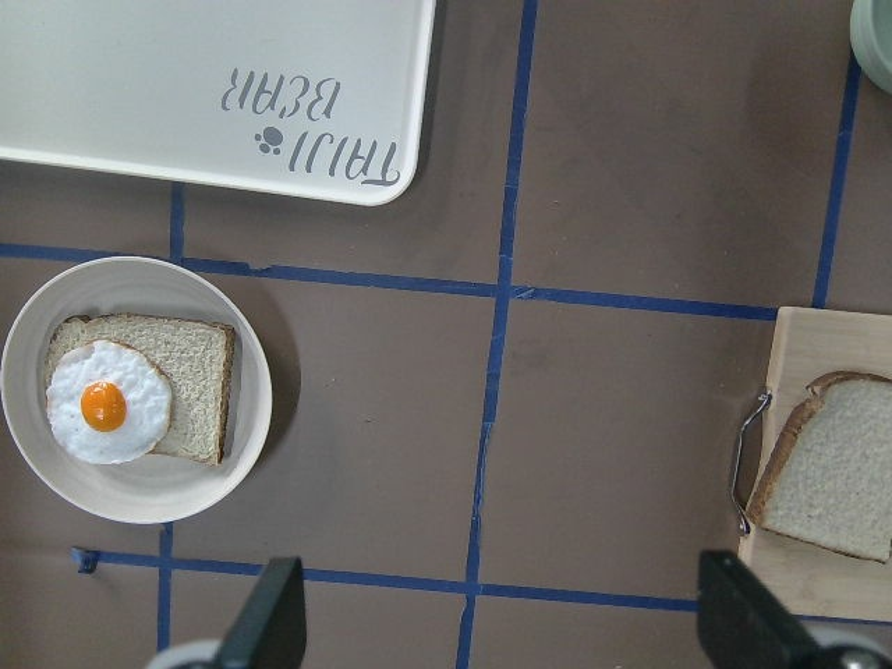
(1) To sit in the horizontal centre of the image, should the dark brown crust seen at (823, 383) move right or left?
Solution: left
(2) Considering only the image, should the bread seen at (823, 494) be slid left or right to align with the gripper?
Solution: left
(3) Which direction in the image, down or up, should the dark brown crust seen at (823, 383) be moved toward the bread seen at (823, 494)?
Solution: down
